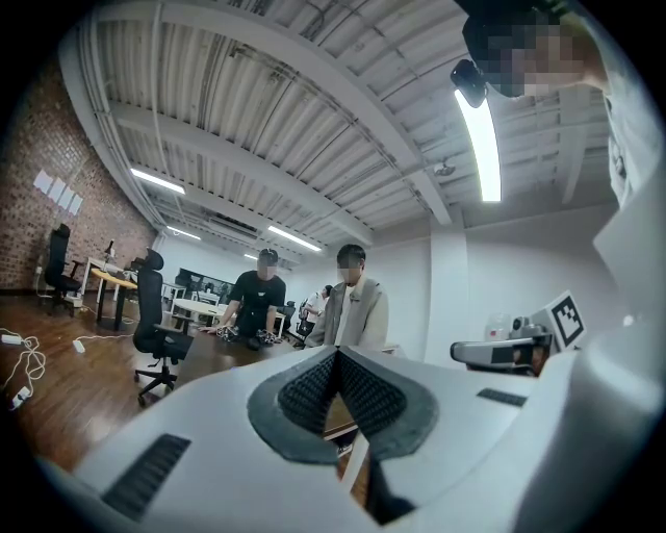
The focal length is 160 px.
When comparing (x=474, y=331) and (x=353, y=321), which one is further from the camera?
(x=474, y=331)

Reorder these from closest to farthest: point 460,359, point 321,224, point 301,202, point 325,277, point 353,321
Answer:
1. point 460,359
2. point 353,321
3. point 301,202
4. point 321,224
5. point 325,277

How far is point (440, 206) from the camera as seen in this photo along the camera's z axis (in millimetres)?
1750

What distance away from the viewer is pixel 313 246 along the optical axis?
11.003 ft

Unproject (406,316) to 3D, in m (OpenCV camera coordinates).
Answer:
(1.181, 0.822, 2.412)

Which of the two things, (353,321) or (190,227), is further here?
(190,227)

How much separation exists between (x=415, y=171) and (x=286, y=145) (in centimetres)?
162.4

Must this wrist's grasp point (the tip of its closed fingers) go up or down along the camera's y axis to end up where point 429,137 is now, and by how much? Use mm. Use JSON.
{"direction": "up", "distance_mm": 1466}

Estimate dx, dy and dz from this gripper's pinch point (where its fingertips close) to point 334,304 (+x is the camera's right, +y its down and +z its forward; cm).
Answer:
(-1.3, 22.0, 102.9)

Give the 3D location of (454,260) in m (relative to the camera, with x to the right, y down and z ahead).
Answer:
(1.669, -0.096, 1.894)

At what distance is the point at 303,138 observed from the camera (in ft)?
5.254

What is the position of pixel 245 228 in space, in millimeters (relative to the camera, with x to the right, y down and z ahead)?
(-2490, -1083, 3921)

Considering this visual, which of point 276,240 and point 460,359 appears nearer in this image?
point 460,359

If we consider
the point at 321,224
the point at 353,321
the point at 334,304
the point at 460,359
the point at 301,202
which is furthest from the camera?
the point at 321,224

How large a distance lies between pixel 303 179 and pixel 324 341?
2.324 m

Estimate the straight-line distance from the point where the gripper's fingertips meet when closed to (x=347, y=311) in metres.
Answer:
0.945

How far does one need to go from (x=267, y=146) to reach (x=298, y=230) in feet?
7.370

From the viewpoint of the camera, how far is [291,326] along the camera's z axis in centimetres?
452.5

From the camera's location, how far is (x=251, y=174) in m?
1.846

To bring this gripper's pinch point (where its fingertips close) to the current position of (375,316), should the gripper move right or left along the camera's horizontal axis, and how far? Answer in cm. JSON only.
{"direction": "right", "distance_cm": 22.2}

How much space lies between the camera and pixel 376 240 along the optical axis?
325.4 cm

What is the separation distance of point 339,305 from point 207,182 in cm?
355.1

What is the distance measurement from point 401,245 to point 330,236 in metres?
1.833

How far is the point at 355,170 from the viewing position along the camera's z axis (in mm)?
1948

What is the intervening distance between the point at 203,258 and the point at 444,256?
632.1 cm

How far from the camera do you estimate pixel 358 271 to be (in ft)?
3.522

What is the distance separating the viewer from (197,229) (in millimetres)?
3938
